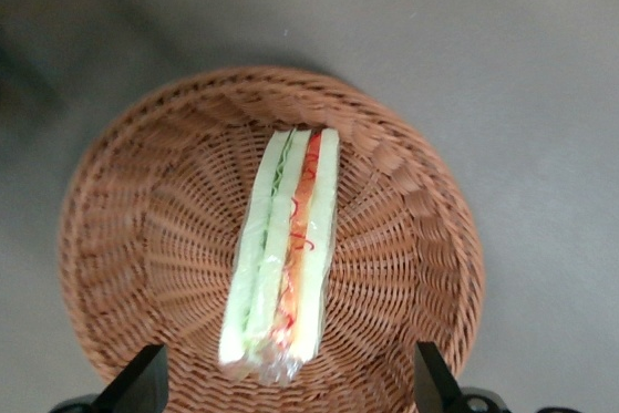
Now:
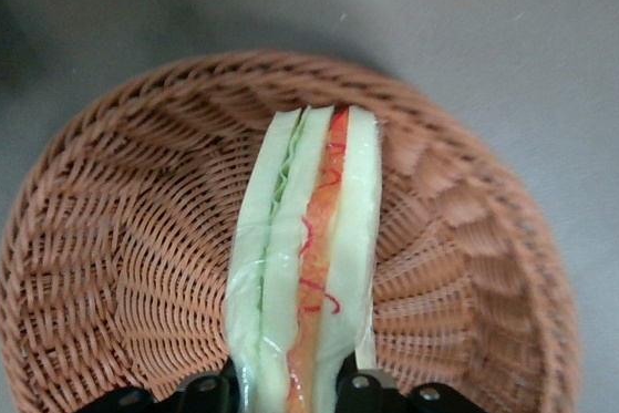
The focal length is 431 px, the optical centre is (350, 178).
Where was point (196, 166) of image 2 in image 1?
[193, 159]
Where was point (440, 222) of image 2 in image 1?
[379, 173]
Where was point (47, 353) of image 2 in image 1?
[102, 315]
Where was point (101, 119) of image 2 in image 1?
[120, 132]
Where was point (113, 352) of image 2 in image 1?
[149, 313]
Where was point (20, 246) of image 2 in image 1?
[72, 235]
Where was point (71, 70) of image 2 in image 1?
[83, 100]
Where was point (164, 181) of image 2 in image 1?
[170, 174]
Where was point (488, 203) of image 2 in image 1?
[401, 151]
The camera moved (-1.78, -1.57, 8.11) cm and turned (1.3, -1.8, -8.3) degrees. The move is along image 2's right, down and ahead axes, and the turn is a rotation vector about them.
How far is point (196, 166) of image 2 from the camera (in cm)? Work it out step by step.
In image 1: (193, 159)
Lens distortion: small
Without the rotation = (193, 159) rotated by (-1.3, 1.8, 8.3) degrees = (212, 148)
Parallax in y = 148 - 166 = -18 px
Pixels from centre = 148 - 178 = -30 px
Depth = (focal length · move down - pixels from centre · move ahead) / parallax = (431 · (-1.57) - (-30) · 8.11) / (-18) = (-676.67 - (-243.3)) / (-18) = -433.37 / (-18) = 24.1 cm
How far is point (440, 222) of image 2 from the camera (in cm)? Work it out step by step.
In image 1: (379, 173)
Lens distortion: small
Without the rotation = (379, 173) rotated by (-1.3, 1.8, 8.3) degrees = (392, 188)
Parallax in x = 392 - 440 = -48 px
Pixels from centre = 392 - 350 = 42 px
Depth = (focal length · move right - pixels from centre · move ahead) / parallax = (431 · (-1.78) - 42 · 8.11) / (-48) = (-767.18 - 340.62) / (-48) = -1107.8 / (-48) = 23.1 cm
